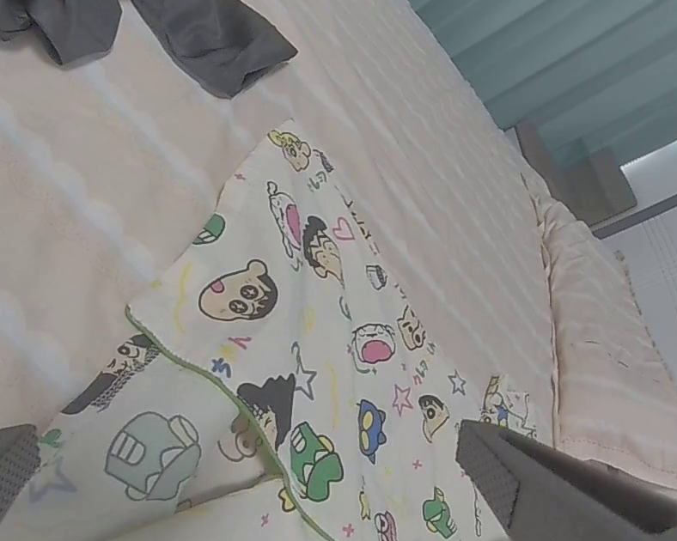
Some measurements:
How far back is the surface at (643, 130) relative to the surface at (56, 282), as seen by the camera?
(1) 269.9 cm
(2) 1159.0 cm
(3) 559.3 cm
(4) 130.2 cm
4
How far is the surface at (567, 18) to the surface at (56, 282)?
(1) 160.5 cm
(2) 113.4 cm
1
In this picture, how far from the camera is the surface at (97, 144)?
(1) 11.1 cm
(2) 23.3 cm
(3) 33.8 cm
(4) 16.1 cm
2
